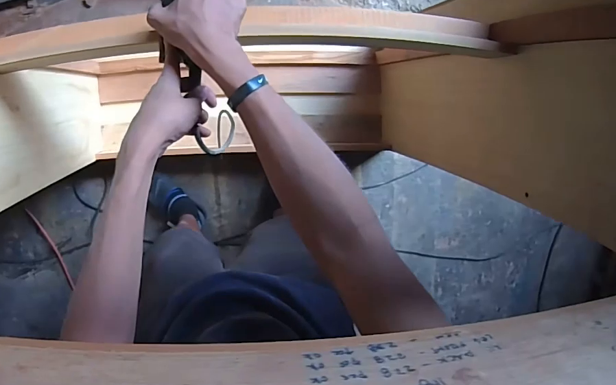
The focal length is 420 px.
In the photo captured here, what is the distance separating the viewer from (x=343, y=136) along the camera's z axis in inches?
53.95

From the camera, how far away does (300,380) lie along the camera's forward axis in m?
0.209

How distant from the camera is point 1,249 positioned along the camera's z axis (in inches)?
48.98

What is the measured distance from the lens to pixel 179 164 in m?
1.303

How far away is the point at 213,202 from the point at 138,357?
1.194m

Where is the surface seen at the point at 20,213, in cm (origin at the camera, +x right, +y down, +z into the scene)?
(-102.6, 6.8, 126.5)

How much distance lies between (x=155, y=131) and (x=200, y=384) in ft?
0.912

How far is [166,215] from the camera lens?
1.316 meters

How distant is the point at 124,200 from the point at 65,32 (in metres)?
0.354

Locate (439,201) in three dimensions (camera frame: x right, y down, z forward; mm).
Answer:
(504, 28, 1541)

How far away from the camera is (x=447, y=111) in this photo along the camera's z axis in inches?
36.90

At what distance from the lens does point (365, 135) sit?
1.384 metres

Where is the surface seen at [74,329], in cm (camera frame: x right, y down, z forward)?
(-21.7, 13.3, 34.1)

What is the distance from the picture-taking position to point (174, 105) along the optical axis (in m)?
0.420

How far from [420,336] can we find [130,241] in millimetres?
281

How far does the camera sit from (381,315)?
344 millimetres
